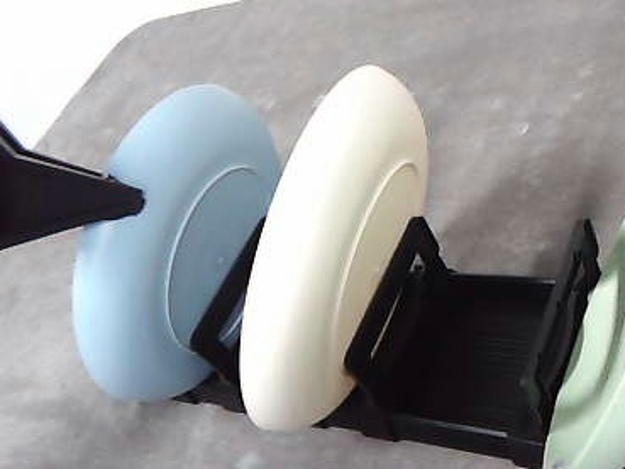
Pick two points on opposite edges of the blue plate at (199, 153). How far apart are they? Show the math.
Actual size ≈ 19.0 cm
Edges: (114, 394), (221, 89)
Apparent size = √((221 - 114)² + (394 - 89)²) = 323 px
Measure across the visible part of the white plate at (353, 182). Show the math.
Actual size ≈ 18.0 cm
Edges: (260, 426), (396, 79)
Apparent size = √((396 - 260)² + (426 - 79)²) = 373 px
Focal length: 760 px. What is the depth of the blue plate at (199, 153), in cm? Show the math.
Depth = focal length × actual size / apparent size = 760 × 19.0 / 323 = 44.7 cm
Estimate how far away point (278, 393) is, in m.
0.350
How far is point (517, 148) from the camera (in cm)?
55.8
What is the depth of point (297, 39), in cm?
80.5
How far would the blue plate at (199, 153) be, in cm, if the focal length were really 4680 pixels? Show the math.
Depth = focal length × actual size / apparent size = 4680 × 19.0 / 323 = 275.3 cm
